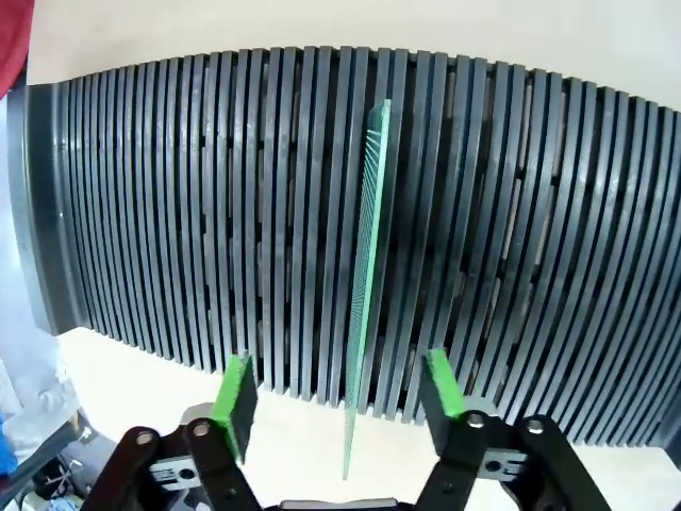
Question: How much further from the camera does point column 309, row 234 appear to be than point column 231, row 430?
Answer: 6.6 cm

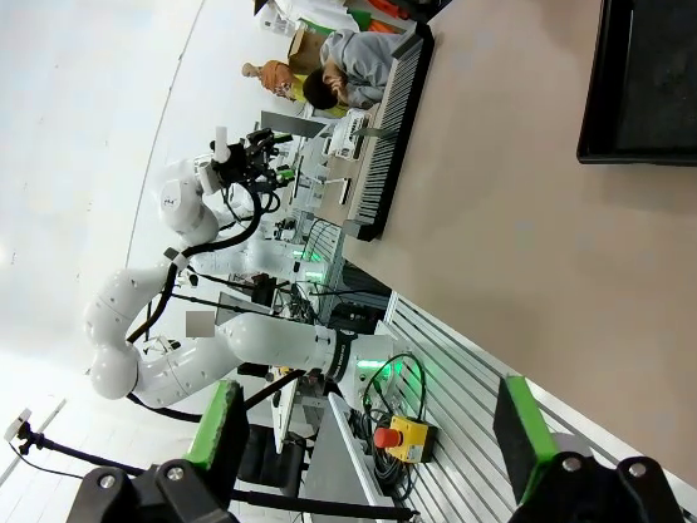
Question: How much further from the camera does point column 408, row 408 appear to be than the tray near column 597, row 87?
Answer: 59.9 cm

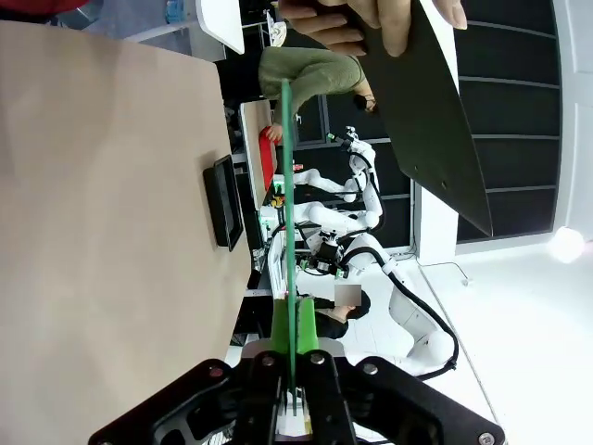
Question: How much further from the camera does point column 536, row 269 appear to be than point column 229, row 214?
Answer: 347.1 cm

